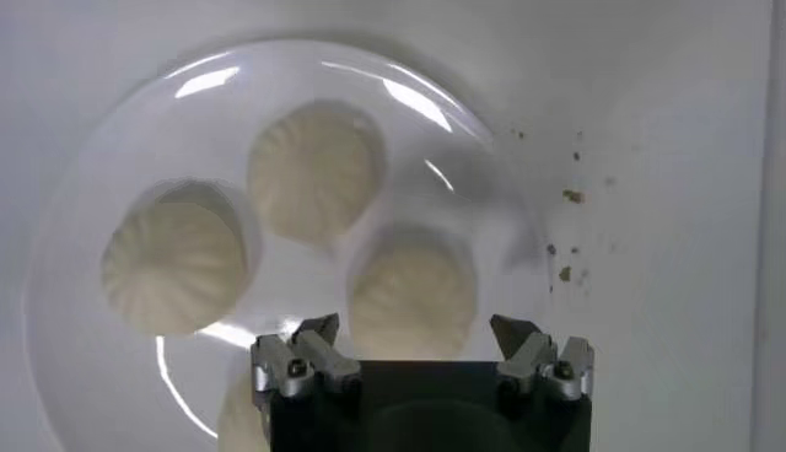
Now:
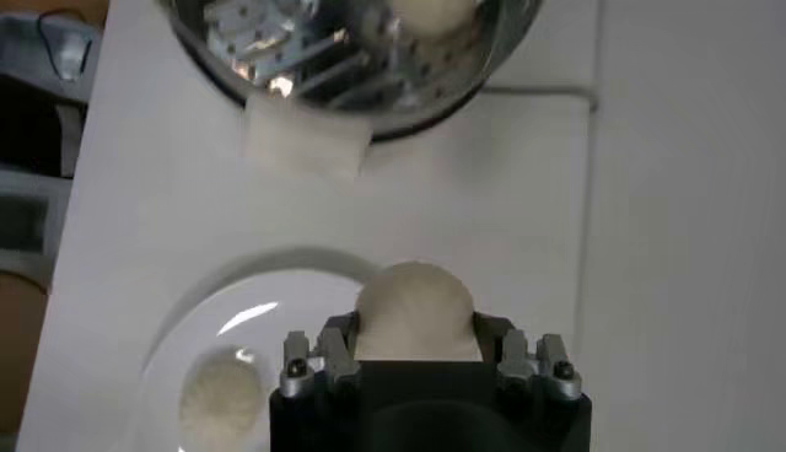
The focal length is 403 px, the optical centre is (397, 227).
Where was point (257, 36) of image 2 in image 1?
out of view
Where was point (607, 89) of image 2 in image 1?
out of view
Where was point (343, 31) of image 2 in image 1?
out of view
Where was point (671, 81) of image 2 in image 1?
out of view
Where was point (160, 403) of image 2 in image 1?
[76, 267]
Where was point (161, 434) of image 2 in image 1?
[81, 317]
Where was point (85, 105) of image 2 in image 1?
out of view
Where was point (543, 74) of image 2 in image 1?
out of view
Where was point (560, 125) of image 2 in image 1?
out of view
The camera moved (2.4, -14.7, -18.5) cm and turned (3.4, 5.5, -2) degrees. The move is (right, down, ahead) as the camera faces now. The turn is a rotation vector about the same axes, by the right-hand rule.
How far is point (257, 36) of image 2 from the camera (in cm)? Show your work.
Match in image 1: out of view, so can't triangulate
Estimated depth ≈ 32.1 cm
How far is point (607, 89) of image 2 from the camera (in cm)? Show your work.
Match in image 1: out of view, so can't triangulate
Estimated depth ≈ 52.7 cm
